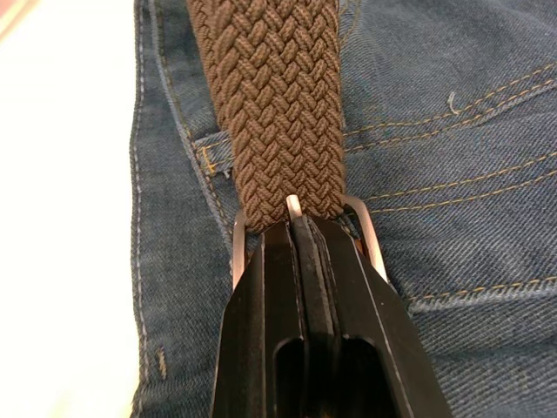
Question: The spot at pixel <150, 23> is it farther from camera than the spot at pixel <130, 204>?
Answer: Yes

Question: depth from camera for the spot at pixel <253, 129>
(Unit: m)
Answer: 0.09 m

Question: Check whether the distance from the camera to the spot at pixel <270, 18> exceeds 0.04 m.
Answer: Yes

Question: I'd like the distance from the camera to the spot at pixel <181, 306>. (Unit: m)
Answer: 0.10 m

